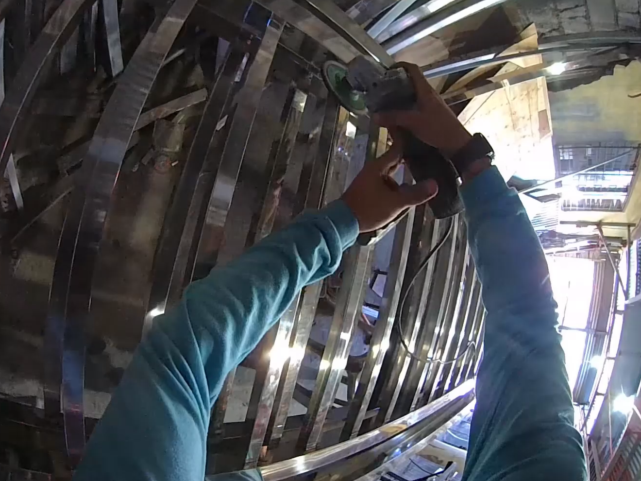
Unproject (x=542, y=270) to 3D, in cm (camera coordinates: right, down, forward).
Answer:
(26.4, 3.5, 27.9)

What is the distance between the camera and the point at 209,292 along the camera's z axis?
24.5 cm

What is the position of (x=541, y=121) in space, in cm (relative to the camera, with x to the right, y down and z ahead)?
(194.0, -97.7, 189.1)

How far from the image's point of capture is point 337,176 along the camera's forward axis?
50.6cm

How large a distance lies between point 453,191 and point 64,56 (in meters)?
1.25

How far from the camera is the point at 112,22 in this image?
612mm

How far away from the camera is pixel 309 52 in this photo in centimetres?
46.2

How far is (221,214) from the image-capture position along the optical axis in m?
0.32

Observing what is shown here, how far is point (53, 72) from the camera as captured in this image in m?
0.61

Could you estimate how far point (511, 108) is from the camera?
1.70 m

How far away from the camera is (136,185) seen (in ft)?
3.11

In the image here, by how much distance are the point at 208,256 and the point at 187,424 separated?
179 mm

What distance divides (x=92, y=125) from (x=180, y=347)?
1043mm

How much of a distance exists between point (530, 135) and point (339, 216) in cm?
265.2

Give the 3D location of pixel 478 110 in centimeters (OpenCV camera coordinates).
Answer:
(112.1, -86.8, 171.2)

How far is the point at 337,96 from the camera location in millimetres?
375
